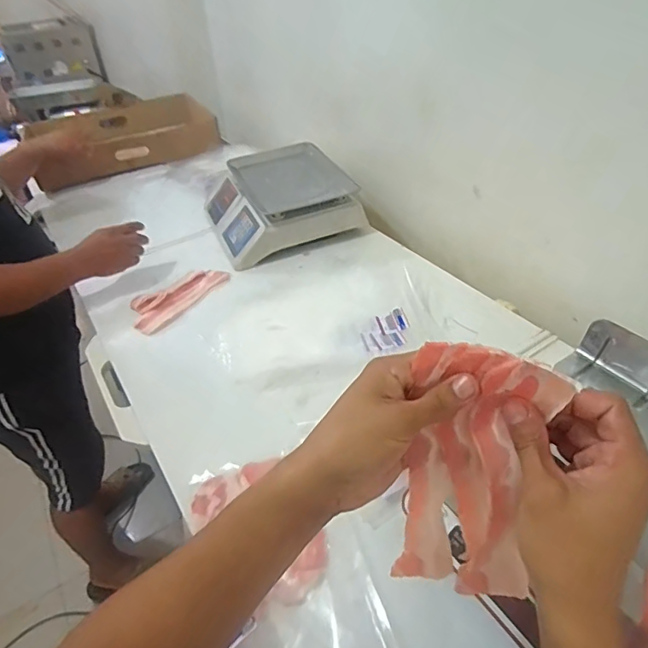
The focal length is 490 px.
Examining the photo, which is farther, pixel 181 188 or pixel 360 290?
pixel 181 188

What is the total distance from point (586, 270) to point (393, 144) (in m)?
0.497

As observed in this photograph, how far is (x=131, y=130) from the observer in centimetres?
181.4

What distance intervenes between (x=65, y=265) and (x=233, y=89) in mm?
1220

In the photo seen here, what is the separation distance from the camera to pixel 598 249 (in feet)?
2.578

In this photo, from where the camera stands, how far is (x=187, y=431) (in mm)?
799

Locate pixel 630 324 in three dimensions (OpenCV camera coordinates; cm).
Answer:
(47.9, 0.1, 76.3)

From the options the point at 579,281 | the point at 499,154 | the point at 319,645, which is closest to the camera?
the point at 319,645

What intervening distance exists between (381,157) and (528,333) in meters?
0.529

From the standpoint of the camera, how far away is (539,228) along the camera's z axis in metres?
0.886

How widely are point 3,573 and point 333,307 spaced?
1.570m

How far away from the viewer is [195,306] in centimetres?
96.4

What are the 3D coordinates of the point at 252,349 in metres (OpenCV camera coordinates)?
(-0.126, 0.045, 0.869)

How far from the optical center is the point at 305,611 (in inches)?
21.05

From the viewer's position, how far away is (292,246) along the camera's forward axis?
1121 mm

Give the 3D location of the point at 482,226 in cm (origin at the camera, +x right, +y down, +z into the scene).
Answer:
(32.4, -19.9, 100.1)

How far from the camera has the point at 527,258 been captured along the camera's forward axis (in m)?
0.928

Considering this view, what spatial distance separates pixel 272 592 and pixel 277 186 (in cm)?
98.1

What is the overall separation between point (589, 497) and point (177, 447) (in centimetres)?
63.1

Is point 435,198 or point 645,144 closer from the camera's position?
point 645,144

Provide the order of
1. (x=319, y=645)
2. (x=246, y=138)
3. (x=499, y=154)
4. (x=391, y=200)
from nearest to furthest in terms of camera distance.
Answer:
(x=319, y=645) → (x=499, y=154) → (x=391, y=200) → (x=246, y=138)

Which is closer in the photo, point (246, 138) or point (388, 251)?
point (388, 251)

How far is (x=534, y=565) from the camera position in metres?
0.290
